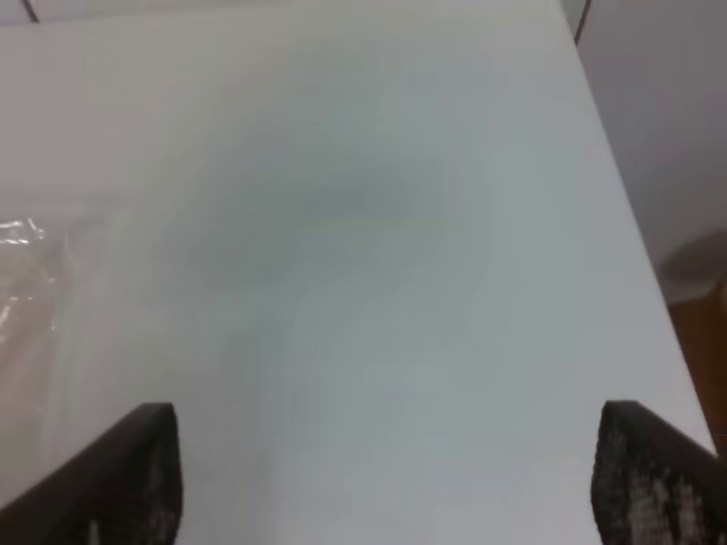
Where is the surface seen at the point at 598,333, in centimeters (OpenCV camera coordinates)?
(11.8, 3.0, 35.3)

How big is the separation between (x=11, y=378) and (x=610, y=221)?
324 millimetres

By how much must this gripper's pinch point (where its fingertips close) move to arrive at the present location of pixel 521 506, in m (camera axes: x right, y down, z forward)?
(0.066, 0.073, 0.188)

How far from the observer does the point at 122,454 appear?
103 mm

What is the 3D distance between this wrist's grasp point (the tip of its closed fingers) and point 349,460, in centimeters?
21.3

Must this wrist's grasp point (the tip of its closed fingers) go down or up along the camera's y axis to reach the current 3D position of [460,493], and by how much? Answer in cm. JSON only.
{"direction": "down", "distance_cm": 6.9}

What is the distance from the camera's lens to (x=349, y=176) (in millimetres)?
403

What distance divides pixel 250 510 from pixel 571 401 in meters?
0.159

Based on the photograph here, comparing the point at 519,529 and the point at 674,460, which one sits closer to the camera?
the point at 674,460

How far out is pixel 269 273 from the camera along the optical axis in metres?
0.376

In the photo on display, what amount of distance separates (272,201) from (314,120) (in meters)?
0.061

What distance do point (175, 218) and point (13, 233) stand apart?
8.6 centimetres

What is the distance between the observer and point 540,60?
1.458 ft

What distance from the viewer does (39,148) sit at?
404 millimetres

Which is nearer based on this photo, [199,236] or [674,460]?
[674,460]

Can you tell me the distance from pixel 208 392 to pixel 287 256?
8.5 centimetres

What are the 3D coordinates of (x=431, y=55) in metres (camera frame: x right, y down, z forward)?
(0.042, -0.139, 0.444)

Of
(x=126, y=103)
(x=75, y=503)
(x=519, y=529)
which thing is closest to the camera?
(x=75, y=503)

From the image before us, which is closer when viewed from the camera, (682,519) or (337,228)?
(682,519)

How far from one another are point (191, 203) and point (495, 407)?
200mm

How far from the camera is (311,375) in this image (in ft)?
1.149

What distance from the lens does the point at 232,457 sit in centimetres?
32.8

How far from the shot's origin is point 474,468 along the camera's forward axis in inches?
12.55

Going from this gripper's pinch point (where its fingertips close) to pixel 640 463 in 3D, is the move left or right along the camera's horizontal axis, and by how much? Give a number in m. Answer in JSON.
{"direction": "right", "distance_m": 0.039}

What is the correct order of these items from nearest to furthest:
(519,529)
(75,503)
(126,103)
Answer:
(75,503), (519,529), (126,103)

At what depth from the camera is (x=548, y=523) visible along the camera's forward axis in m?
0.305

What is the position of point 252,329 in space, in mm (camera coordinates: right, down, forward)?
(-59, 30, 362)
